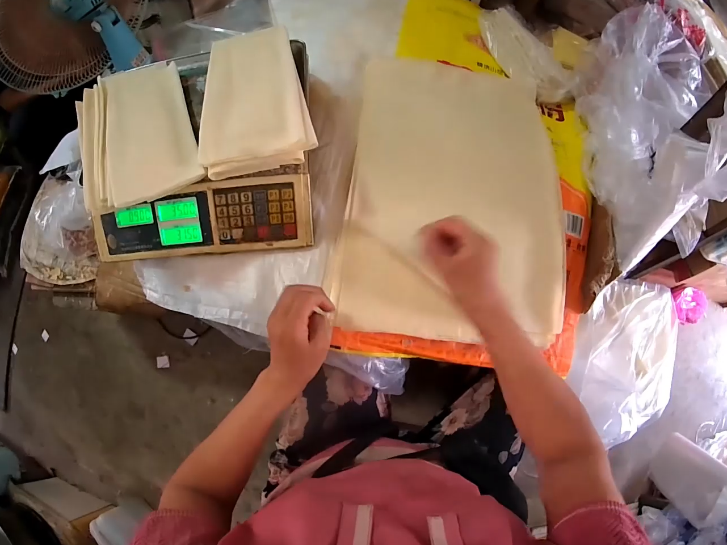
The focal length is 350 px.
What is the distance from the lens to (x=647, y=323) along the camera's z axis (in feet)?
2.500

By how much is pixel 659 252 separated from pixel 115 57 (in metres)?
1.539

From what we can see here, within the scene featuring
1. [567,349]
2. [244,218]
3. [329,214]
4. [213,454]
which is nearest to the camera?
[213,454]

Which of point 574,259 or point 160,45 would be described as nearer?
point 574,259

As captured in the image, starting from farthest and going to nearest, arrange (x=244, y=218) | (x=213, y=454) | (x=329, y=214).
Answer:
(x=329, y=214) → (x=244, y=218) → (x=213, y=454)

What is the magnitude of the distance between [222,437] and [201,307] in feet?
0.631

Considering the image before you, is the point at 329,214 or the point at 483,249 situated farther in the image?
the point at 329,214

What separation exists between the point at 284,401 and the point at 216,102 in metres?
0.371

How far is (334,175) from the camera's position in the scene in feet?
1.658

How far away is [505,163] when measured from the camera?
496 millimetres

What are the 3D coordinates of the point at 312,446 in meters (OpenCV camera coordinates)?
(-0.079, 0.269, 0.491)

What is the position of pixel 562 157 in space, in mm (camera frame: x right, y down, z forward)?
(356, -207, 530)

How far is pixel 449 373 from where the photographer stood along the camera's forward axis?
83.6 centimetres

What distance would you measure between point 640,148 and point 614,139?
6.6cm

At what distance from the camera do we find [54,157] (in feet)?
1.758

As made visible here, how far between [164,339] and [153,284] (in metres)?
0.599

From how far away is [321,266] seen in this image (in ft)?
1.526

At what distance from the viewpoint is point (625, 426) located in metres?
0.468

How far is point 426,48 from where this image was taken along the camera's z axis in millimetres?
606

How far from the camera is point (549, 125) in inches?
22.72

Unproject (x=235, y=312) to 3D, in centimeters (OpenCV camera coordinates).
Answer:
(-17.0, 5.3, 44.0)

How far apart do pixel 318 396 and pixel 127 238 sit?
0.375 m

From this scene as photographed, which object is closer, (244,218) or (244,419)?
(244,419)
